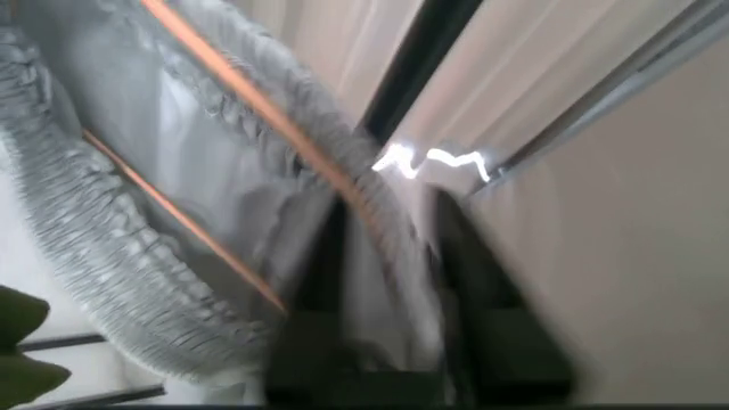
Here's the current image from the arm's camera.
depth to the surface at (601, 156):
1.13 metres
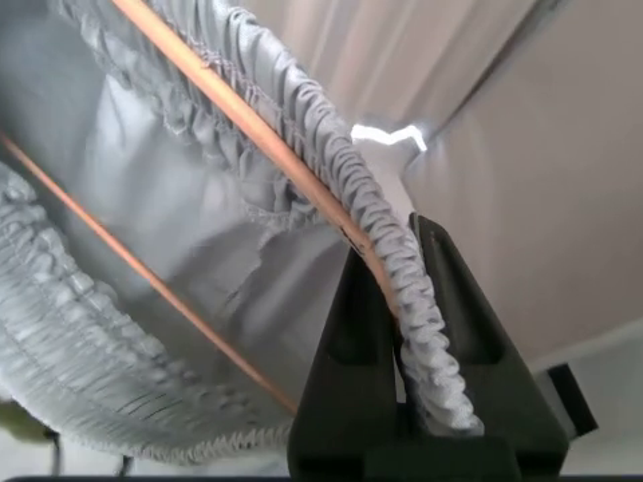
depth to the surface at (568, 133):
1.12 metres
